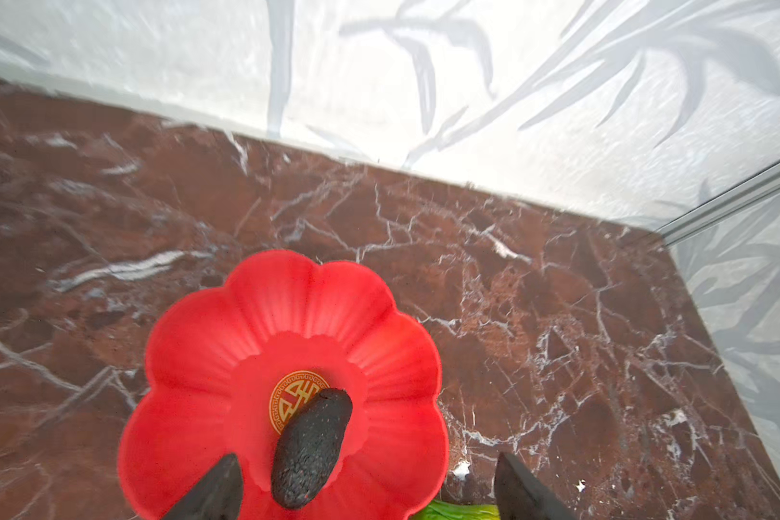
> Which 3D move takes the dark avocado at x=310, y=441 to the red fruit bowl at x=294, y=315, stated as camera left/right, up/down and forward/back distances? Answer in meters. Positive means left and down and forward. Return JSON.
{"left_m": 0.029, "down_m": -0.084, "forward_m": 0.076}
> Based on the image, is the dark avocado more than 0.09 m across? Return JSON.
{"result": false}
